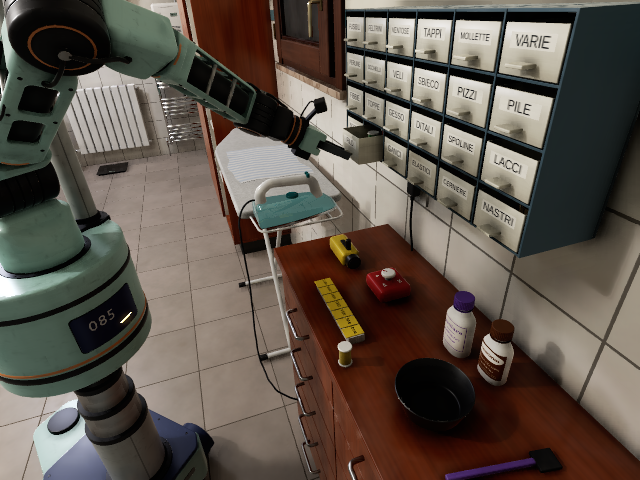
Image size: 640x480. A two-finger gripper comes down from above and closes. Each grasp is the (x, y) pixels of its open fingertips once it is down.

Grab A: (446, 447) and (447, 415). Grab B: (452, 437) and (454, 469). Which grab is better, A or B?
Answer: A

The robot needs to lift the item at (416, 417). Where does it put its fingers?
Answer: [[426, 413], [426, 445]]

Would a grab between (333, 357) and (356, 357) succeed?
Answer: Yes

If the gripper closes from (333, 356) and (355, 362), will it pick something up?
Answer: Yes

